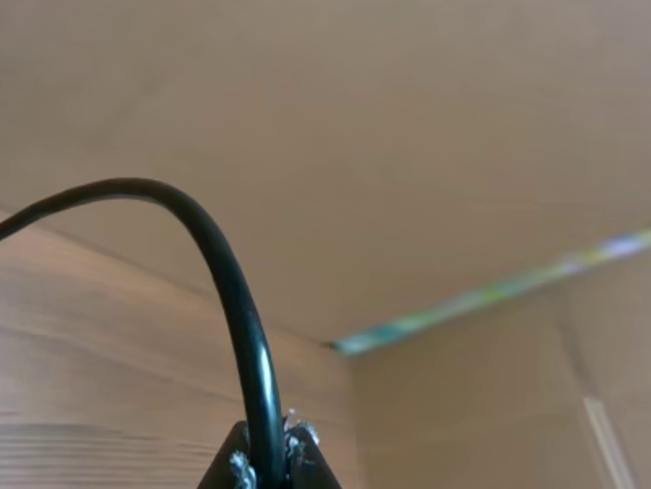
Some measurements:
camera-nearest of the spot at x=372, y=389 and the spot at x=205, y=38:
The spot at x=205, y=38
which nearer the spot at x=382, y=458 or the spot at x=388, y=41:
The spot at x=388, y=41
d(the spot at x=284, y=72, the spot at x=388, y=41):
4.3 inches
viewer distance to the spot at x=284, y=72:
21.9 inches
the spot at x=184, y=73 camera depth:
21.3 inches
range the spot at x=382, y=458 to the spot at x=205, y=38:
33.0 inches
